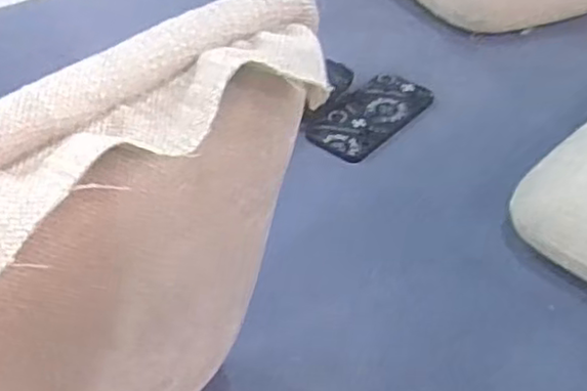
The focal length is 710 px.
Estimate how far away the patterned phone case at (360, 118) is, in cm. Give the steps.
Edges: (321, 149), (409, 80)
Real size: about 13.7 cm
Size in the image = sqrt((409 - 321)^2 + (149 - 80)^2) = 112 px
Depth = focal length * real size / size in the image = 710 * 13.7 / 112 = 86.8 cm
